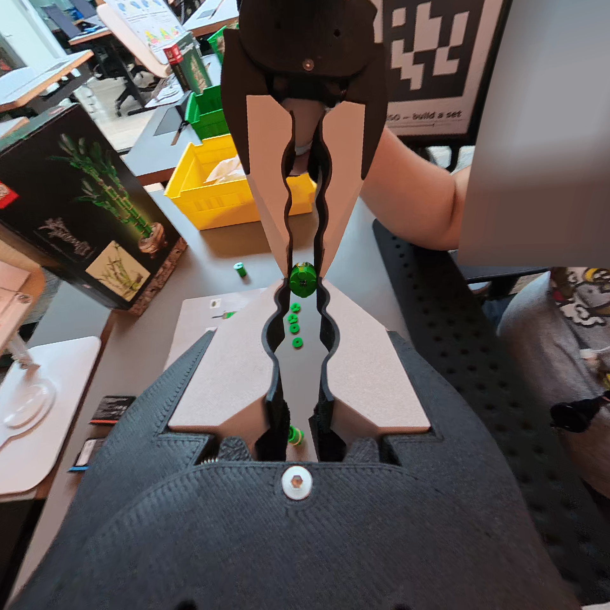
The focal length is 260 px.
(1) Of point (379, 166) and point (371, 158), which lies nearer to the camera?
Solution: point (371, 158)
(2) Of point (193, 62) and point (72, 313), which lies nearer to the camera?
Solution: point (72, 313)
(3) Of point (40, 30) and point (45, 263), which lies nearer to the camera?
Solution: point (45, 263)
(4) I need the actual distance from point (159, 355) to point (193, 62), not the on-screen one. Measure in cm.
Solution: 113.7cm
